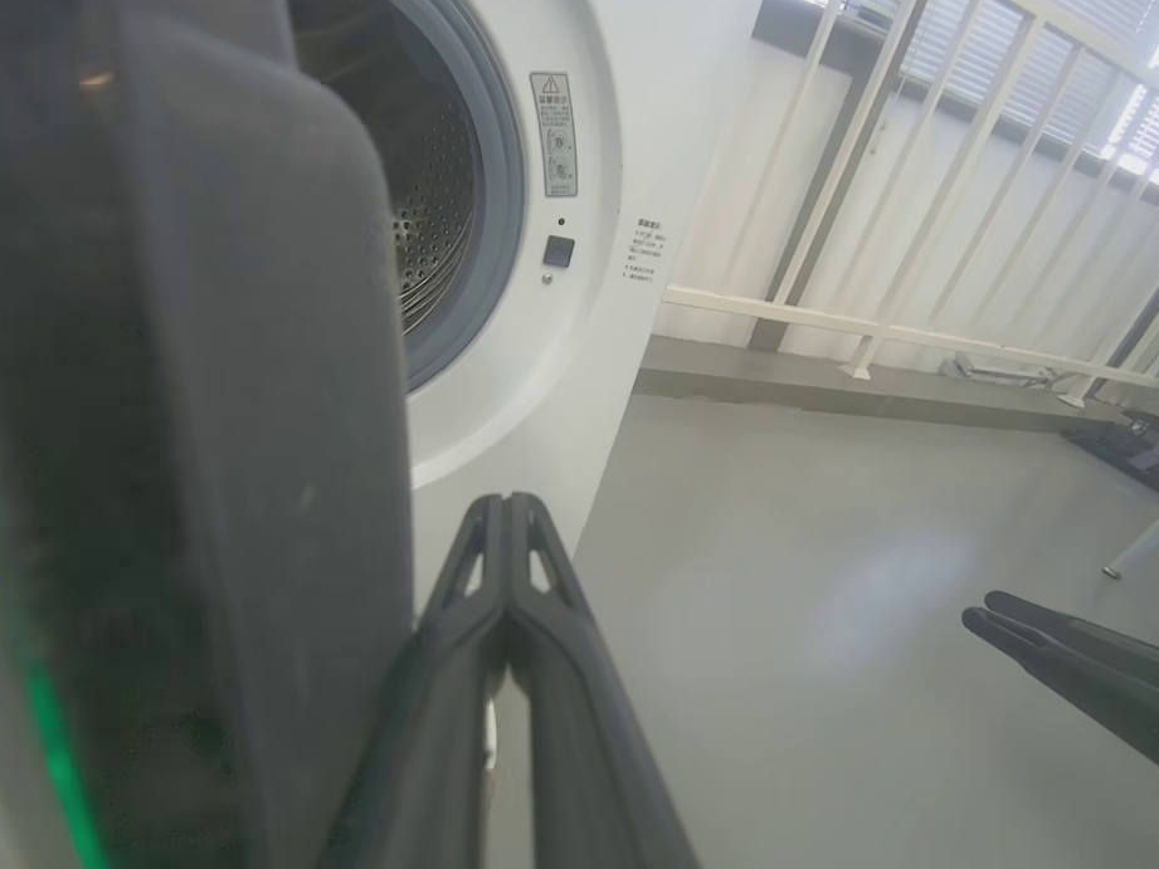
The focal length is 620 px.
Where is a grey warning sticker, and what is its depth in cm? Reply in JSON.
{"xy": [554, 133], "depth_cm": 42.9}
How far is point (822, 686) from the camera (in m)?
0.751
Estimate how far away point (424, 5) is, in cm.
36.3
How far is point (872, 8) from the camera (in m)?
1.212
